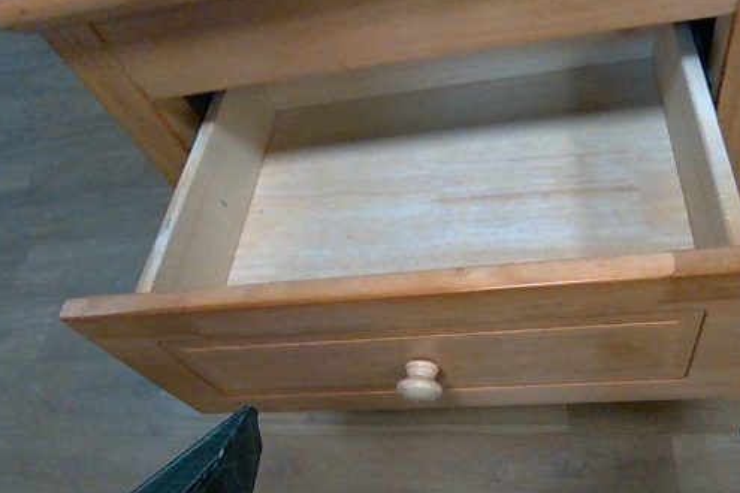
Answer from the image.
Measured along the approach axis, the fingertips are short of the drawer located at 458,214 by 33 cm.
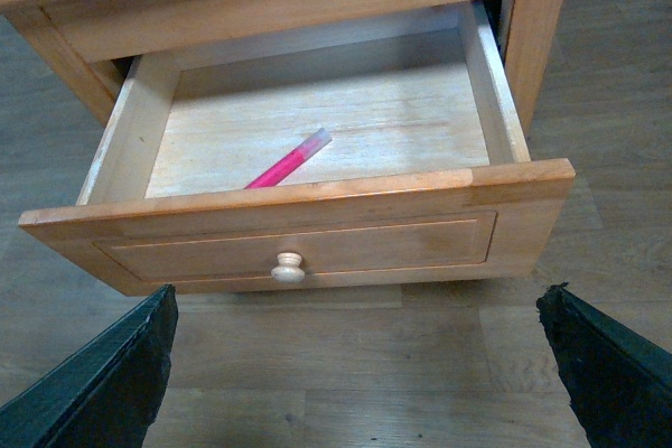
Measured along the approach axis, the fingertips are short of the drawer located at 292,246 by 18 cm.
